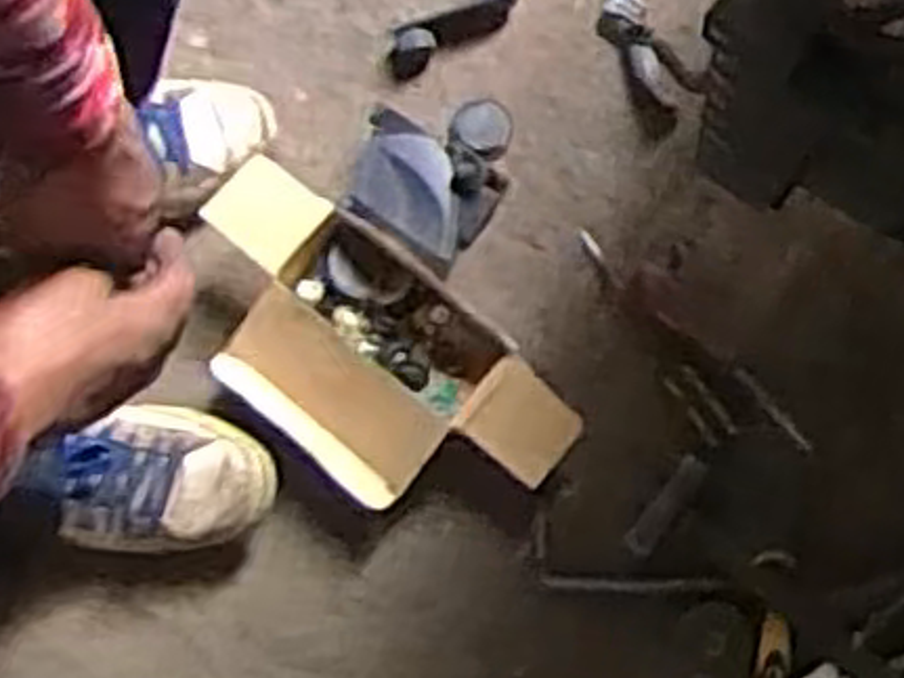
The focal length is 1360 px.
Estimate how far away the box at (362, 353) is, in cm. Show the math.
Endpoints: (208, 202), (536, 490)
Actual span: about 32.0 cm
Apparent span = sqrt((536 - 208)^2 + (490 - 202)^2) = 436 px
Depth = focal length * actual span / apparent span = 1360 * 32.0 / 436 = 99.8 cm
